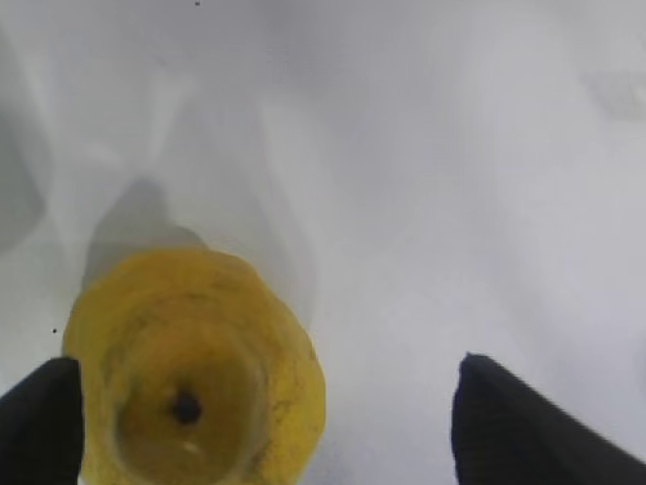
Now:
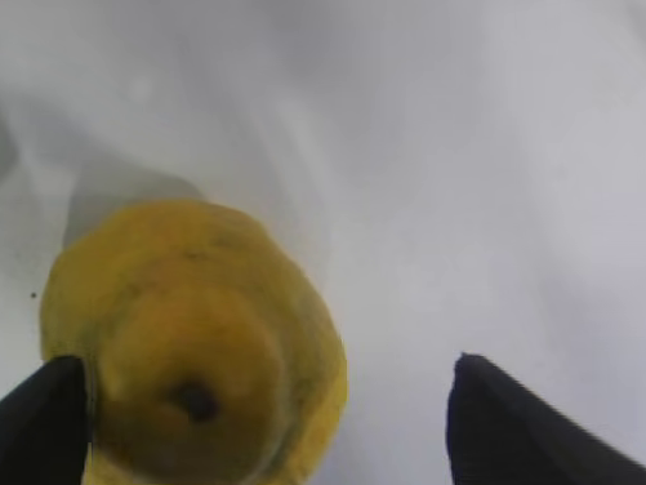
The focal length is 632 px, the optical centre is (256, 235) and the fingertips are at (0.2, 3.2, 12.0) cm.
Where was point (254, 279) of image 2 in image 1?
[244, 314]
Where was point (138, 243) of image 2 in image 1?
[148, 281]
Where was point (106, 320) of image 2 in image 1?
[117, 348]
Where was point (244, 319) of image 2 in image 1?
[231, 344]
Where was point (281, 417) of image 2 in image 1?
[259, 424]
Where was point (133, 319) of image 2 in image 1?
[139, 345]
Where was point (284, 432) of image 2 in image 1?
[261, 444]
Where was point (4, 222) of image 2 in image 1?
[32, 265]
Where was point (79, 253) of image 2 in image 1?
[95, 293]
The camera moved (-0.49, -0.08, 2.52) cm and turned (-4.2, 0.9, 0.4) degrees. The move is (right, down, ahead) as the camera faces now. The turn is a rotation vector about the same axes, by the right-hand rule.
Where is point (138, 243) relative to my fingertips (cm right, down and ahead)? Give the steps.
Match in image 1: (148, 281)
Lens distortion: small
Without the rotation = (148, 281) rotated by (4.2, -0.9, -0.4) degrees = (138, 235)
Shift in y = 235 - 243 = -8 px, too small to triangulate
Estimated depth ~ 12.7 cm
Right of the camera = (x - centre x) * depth / focal length = (138 - 256) * 12.7 / 632 = -2.4 cm
Down from the camera = (y - centre y) * depth / focal length = (243 - 235) * 12.7 / 632 = 0.2 cm
Offset = (right, down, depth) - fingertips = (-2.4, 0.2, 12.7) - (0.2, 3.2, 12.0) = (-2.6, -3.0, 0.7) cm
Would the fingertips close on that exact spot? no
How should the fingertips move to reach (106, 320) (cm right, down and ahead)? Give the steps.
Match in image 1: (117, 348)
Lens distortion: small
Without the rotation = (117, 348) rotated by (4.2, -0.9, -0.4) degrees = (109, 302)
Shift in y = 302 - 320 = -18 px
Pixels from centre = 302 - 235 = 67 px
Depth = (focal length * move down - pixels from centre * move ahead) / shift = (632 * (-0.08) - 67 * 2.52) / (-18) = (-50.56 - 168.84) / (-18) = -219.4 / (-18) = 12.2 cm
Right of the camera = (x - centre x) * depth / focal length = (106 - 256) * 12.2 / 632 = -2.9 cm
Down from the camera = (y - centre y) * depth / focal length = (320 - 235) * 12.2 / 632 = 1.6 cm
Offset = (right, down, depth) - fingertips = (-2.9, 1.6, 12.2) - (0.2, 3.2, 12.0) = (-3.1, -1.6, 0.2) cm
Would the fingertips close on that exact spot? maybe
